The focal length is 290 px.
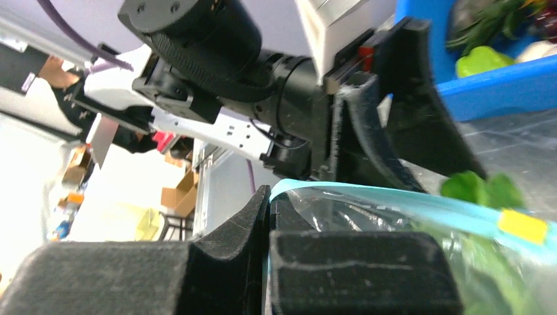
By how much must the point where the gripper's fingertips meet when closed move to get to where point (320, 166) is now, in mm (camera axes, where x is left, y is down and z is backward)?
(-28, -12, -25)

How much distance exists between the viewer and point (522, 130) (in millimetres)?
341

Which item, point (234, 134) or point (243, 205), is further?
point (243, 205)

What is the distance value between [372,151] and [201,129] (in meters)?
0.357

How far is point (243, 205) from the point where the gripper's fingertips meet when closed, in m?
0.611

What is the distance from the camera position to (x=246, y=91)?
0.196 metres

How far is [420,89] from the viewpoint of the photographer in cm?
19.0

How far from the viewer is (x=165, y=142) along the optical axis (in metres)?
1.388

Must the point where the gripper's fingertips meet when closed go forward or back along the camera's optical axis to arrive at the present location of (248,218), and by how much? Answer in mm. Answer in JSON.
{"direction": "back", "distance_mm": 55}

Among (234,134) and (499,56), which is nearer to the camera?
(499,56)

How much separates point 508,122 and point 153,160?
3158 mm

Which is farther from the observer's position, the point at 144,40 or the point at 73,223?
the point at 73,223

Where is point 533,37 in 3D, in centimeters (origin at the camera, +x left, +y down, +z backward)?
(-31.3, -14.9, -35.3)

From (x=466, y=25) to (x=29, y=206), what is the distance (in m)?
3.097

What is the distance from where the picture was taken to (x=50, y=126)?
2485mm

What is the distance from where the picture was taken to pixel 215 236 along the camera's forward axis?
0.081 meters

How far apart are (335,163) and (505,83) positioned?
21.5cm

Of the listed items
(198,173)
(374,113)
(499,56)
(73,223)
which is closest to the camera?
(374,113)

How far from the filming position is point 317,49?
146 millimetres

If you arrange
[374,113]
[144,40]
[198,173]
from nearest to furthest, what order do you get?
[374,113] → [144,40] → [198,173]

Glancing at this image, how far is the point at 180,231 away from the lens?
100.05 inches

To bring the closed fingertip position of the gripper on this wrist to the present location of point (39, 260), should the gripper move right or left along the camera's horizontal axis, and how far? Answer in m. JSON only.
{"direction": "left", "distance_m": 0.022}

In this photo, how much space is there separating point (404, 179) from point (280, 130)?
0.310 ft

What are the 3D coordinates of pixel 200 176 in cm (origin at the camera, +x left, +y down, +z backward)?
(30.1, 7.2, -102.7)

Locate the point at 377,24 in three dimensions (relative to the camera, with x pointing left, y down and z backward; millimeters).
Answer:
(-203, -285, -614)

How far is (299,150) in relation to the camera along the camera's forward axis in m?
0.459

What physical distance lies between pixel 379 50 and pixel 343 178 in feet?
0.247
